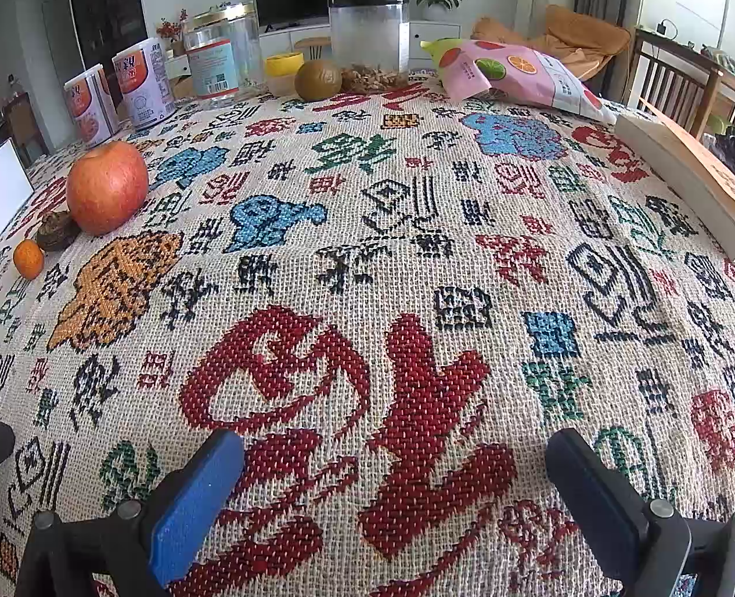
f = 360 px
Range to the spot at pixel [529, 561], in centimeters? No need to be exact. 8 cm
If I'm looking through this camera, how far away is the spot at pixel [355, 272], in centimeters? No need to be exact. 15 cm
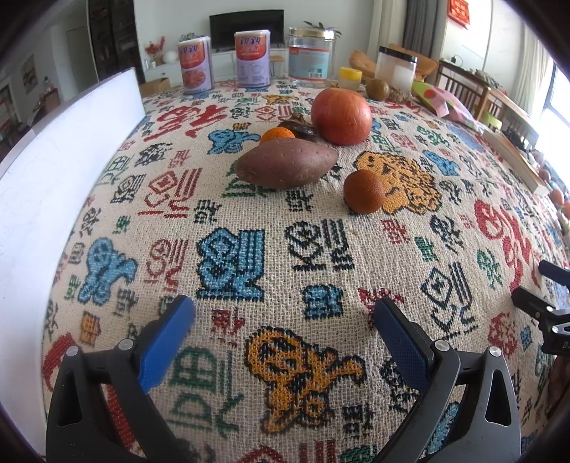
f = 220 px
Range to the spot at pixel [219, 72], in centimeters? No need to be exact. 200 cm
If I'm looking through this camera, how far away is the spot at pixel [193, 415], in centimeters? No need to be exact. 8 cm
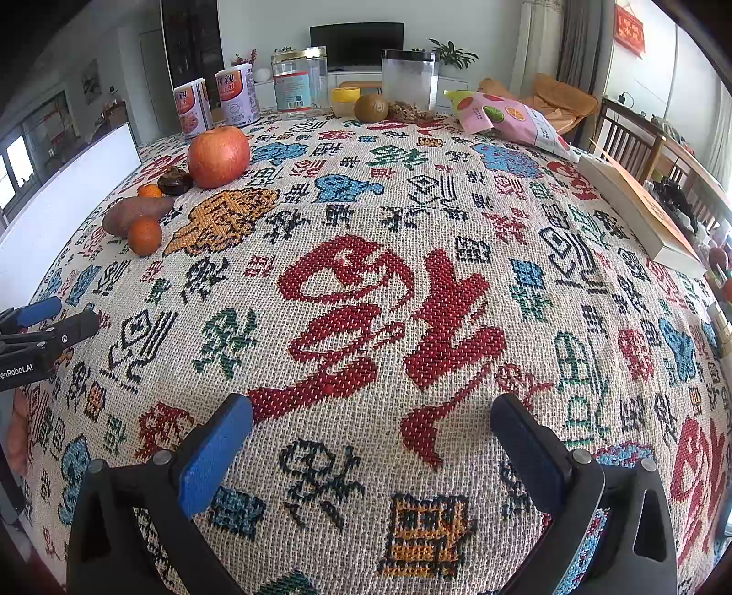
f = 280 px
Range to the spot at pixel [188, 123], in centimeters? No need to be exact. 36 cm
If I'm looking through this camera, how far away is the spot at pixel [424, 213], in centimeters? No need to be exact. 19 cm
